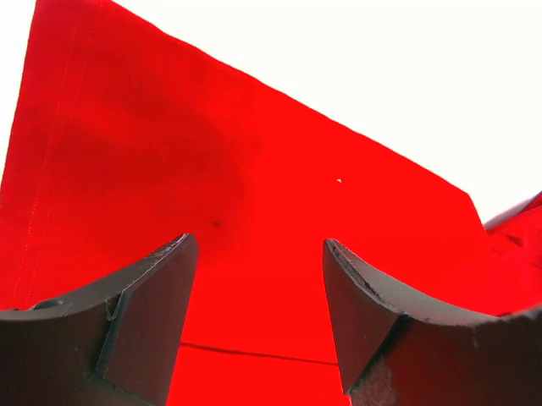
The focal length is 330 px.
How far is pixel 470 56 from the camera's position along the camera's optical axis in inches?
9.44

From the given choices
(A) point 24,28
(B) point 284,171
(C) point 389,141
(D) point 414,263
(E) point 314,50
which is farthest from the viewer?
(D) point 414,263

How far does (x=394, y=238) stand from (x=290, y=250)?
9.9 centimetres

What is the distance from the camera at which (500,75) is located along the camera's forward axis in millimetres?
260

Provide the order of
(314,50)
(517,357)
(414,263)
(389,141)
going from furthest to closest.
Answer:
(414,263)
(389,141)
(314,50)
(517,357)

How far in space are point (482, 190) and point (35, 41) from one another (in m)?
0.35

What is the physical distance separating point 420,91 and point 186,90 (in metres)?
0.16

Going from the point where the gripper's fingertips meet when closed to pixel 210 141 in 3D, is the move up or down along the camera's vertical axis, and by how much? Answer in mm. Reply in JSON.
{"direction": "up", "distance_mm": 54}

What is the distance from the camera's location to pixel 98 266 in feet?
0.63

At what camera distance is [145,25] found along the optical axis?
0.512 ft

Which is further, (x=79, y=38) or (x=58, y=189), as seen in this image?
(x=58, y=189)

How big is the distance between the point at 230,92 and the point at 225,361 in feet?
0.67

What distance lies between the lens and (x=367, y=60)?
0.688 ft

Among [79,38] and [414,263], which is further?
[414,263]

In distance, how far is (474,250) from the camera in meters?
0.34

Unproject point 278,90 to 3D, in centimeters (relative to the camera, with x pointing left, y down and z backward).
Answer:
(-0.5, -6.8, -19.5)

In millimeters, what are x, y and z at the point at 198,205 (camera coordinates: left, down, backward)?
(43, -1, -204)

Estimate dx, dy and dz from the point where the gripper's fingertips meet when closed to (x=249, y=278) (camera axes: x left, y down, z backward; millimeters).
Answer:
(9, 35, -91)

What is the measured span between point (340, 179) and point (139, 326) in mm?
179

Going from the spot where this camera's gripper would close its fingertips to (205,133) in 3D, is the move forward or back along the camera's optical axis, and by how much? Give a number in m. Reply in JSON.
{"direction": "forward", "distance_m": 0.039}

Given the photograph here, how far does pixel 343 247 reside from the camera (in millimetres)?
128

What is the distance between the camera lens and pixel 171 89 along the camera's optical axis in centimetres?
17.2

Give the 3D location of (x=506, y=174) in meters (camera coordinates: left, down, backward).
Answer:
(-0.228, -0.031, -0.316)

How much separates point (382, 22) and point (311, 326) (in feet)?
0.77

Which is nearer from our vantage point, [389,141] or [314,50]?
[314,50]

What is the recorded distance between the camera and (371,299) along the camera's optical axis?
0.08 metres

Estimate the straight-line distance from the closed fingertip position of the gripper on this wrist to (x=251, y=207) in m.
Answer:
0.07
